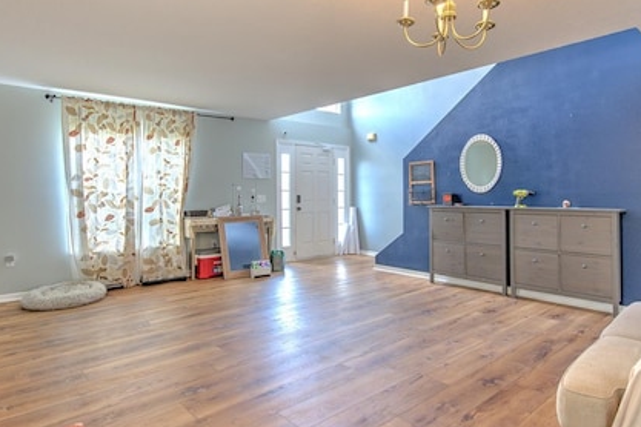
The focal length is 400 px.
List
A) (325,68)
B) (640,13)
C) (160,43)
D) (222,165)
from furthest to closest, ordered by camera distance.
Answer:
(222,165)
(325,68)
(160,43)
(640,13)

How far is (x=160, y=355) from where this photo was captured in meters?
2.90

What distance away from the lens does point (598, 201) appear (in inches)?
152

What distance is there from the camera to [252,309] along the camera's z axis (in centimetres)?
403

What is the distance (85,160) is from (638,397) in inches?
211

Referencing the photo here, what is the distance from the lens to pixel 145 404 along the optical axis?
2224mm

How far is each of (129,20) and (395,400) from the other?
115 inches

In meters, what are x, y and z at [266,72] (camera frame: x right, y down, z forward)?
(-0.51, -1.35, 3.88)

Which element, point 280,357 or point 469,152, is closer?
point 280,357

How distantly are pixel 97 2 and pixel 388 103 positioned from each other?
17.4ft

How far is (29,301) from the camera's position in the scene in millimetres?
4093

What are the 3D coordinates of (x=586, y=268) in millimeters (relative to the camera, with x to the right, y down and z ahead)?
(2526, 518, 3704)

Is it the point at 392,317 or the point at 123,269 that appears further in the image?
the point at 123,269

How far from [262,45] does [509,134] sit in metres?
3.05

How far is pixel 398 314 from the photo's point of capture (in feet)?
12.2

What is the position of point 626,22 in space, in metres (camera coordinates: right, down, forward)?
(2.10, -1.31, 2.68)

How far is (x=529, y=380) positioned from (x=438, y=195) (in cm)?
331

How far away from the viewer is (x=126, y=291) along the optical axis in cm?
496

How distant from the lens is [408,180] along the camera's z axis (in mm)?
5789

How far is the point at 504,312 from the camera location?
374 cm

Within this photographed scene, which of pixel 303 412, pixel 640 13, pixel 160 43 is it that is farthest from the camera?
pixel 160 43

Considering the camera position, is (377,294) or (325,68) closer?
(325,68)

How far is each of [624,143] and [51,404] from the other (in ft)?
16.0
